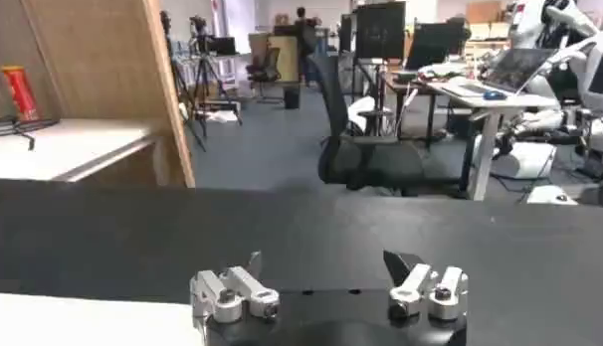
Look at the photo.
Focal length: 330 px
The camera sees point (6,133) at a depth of 1175 mm.
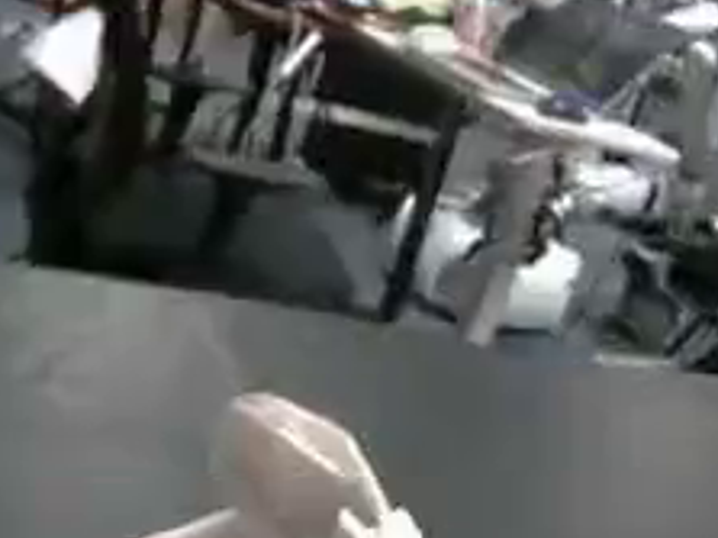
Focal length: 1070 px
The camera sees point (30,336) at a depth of 510 mm.
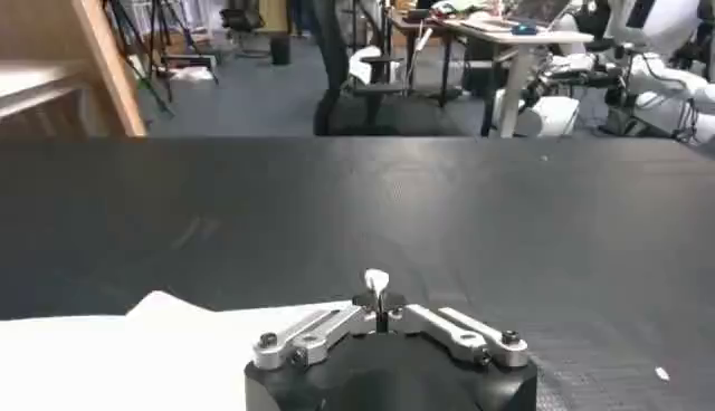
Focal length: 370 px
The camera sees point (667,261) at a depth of 274 mm.
